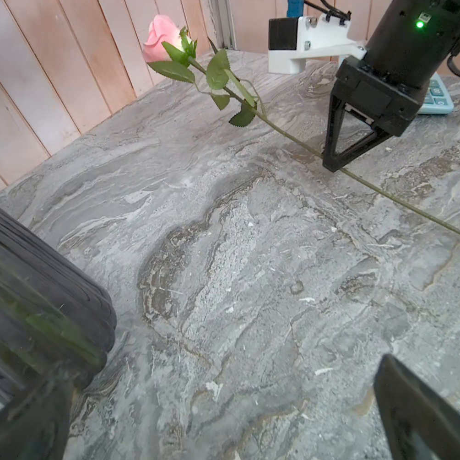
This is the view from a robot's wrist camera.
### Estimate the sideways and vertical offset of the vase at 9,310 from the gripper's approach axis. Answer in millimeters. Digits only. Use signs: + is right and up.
[-123, -47]

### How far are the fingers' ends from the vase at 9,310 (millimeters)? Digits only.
148

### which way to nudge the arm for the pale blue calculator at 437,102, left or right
right

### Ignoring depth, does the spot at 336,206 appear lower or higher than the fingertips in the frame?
higher

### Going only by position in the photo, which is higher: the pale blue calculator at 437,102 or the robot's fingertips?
the pale blue calculator at 437,102

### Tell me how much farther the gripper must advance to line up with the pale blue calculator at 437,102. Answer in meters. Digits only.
0.345

